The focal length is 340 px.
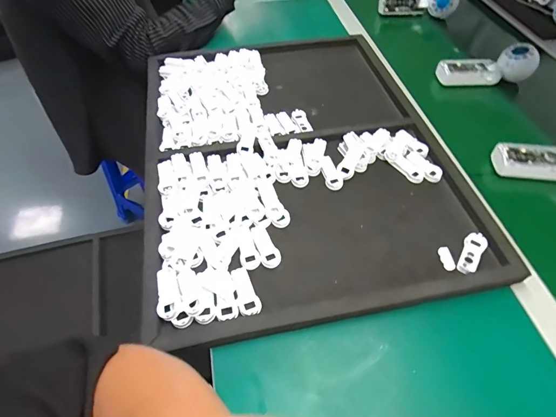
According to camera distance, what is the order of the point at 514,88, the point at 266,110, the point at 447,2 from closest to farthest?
the point at 266,110 → the point at 514,88 → the point at 447,2

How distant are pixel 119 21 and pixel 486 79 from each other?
0.679m

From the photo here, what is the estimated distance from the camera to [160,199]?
1.475ft

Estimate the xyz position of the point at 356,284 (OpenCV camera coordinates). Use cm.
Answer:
(8.9, 8.7, 39.4)

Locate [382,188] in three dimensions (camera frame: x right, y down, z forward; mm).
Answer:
(145, -28, 477)

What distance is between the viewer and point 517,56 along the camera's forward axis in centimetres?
60.7

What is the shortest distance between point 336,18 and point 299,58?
320mm

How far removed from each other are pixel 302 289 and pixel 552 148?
1.404 feet

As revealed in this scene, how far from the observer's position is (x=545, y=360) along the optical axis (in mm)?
358

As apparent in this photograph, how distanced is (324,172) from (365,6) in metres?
0.769

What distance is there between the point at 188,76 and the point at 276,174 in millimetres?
267

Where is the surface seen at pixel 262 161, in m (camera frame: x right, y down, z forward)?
(-0.023, -0.066, 0.486)

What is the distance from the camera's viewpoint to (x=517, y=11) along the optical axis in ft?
2.619

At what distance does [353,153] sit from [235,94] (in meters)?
0.225

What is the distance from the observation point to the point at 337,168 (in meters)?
0.485

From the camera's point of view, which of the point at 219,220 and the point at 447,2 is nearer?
the point at 219,220

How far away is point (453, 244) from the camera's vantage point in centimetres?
42.2

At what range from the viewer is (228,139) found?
518 mm

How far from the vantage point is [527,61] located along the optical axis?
60.5 centimetres

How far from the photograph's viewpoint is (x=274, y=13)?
2.788 feet

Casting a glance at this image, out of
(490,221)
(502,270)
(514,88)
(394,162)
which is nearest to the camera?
(502,270)

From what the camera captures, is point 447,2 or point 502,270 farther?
point 447,2

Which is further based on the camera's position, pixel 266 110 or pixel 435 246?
pixel 266 110
